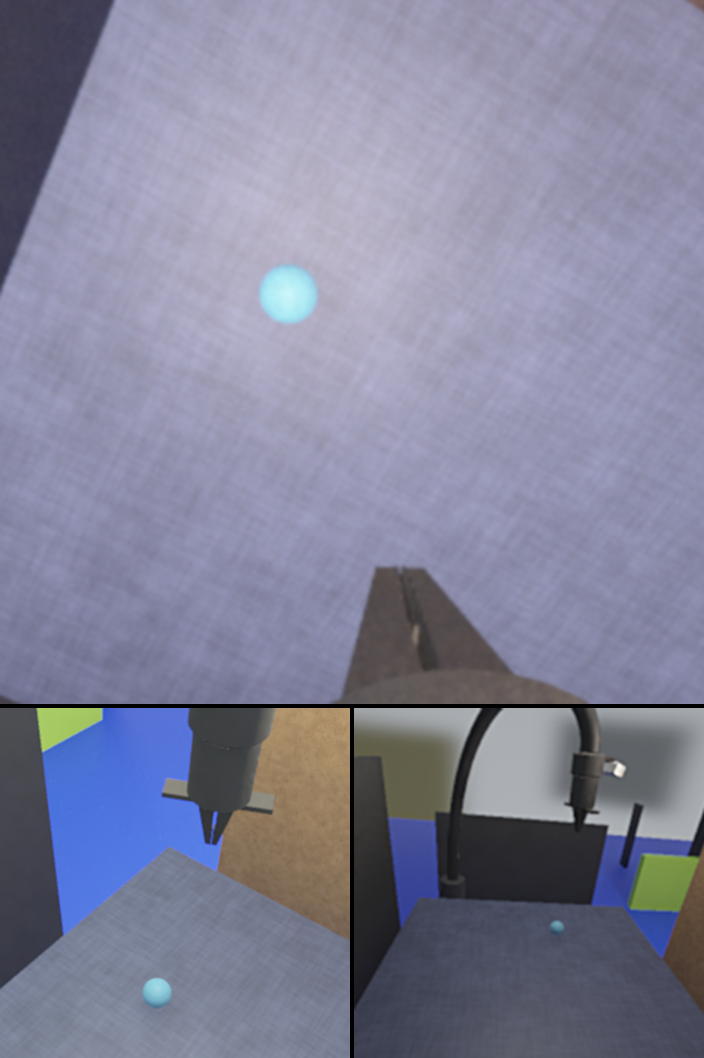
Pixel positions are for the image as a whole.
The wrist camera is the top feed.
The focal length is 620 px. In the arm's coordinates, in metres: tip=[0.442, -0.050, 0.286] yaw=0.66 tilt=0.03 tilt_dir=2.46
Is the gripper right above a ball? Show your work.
Ball: at (288, 292)
Spot straight below the gripper: (349, 325)
Offset right in the image ≈ -0.043 m
Offset up in the image ≈ 0.028 m
Image right, in the arm's axes = (cos(yaw), sin(yaw)) = (cos(0.66), sin(0.66)) = (0.790, 0.613)
Image up, in the arm's axes = (-sin(yaw), cos(yaw)) = (-0.613, 0.790)
Move = offset right × image right + offset up × image up = -0.043 × (0.790, 0.613) + 0.028 × (-0.613, 0.790) = (-0.051, -0.004) m
New position = tip + move = (0.442, -0.050) + (-0.051, -0.004) = (0.391, -0.054) m
Distance to move = √((-0.051)² + (-0.004)²) = 0.051 m
Lined up (within 0.02 m)? 0.051 ≥ 0.02, so no
